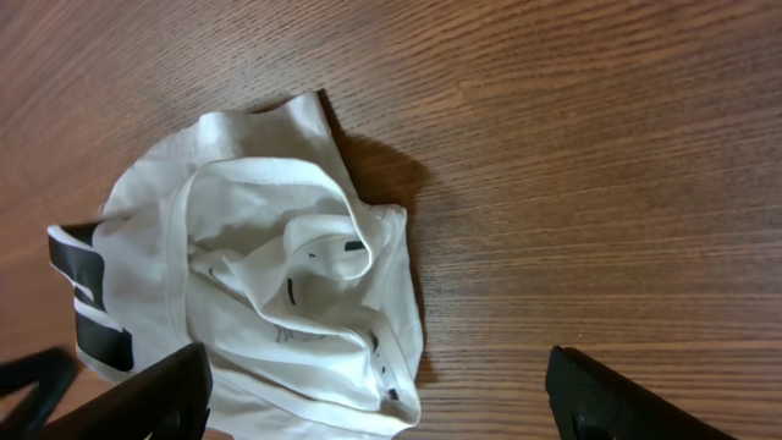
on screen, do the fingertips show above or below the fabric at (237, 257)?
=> below
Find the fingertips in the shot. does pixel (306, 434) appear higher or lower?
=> lower
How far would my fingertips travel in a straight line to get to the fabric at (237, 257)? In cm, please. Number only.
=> 11.1
